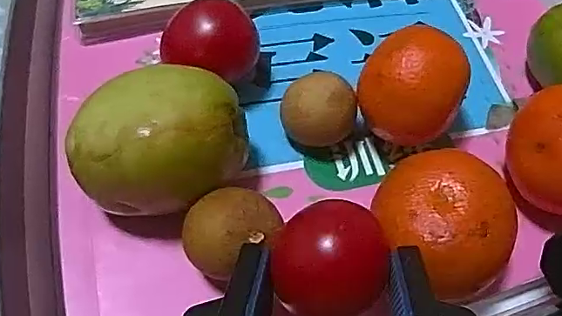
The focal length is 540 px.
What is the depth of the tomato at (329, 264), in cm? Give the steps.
Actual size ≈ 2.6 cm
Opposite edges: (302, 209), (355, 315)
Size in the image = √((355 - 302)² + (315 - 209)²) = 119 px
Depth = focal length × actual size / size in the image = 540 × 2.6 / 119 = 11.8 cm
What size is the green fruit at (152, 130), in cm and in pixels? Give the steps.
Actual size ≈ 3.8 cm
Opposite edges: (129, 72), (183, 209)
Size in the image = √((183 - 129)² + (209 - 72)²) = 147 px
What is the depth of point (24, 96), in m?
0.15
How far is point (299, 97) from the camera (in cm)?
16.0
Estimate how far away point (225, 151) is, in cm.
13.8
